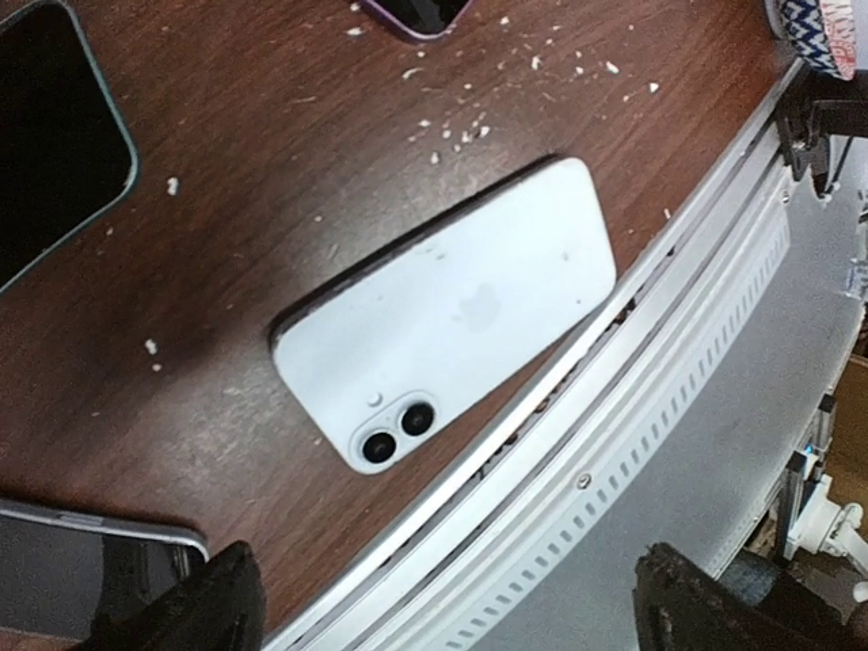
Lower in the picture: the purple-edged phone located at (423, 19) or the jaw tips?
the jaw tips

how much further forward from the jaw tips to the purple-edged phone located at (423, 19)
3.8 in

